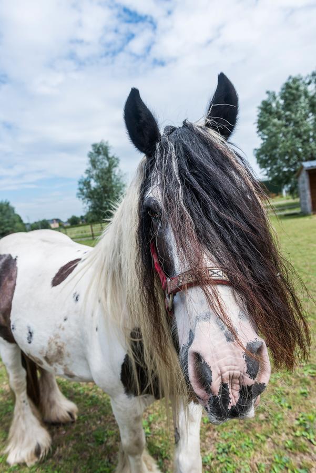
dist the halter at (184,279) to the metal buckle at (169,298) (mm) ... 76
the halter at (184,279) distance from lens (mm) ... 622
